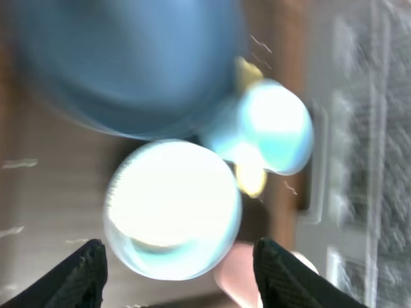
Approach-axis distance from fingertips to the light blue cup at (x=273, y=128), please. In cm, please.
18.5
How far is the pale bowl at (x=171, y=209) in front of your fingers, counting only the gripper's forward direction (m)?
0.158
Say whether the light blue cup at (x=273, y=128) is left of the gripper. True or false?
False
